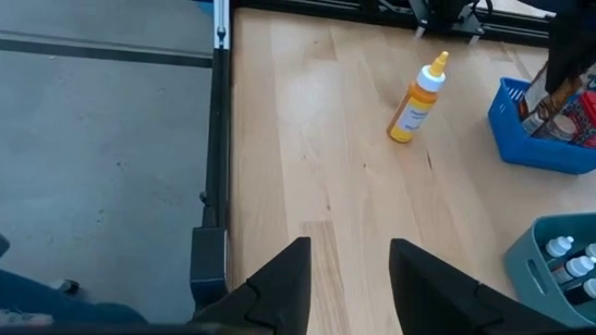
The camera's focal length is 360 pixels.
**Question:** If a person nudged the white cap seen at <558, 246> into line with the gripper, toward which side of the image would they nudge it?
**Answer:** left

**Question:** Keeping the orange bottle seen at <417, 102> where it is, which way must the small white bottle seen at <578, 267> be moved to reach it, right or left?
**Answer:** left

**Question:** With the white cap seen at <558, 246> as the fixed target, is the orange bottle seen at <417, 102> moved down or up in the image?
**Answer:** down

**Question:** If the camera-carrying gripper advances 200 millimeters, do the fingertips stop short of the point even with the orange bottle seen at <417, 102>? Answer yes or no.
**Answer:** yes

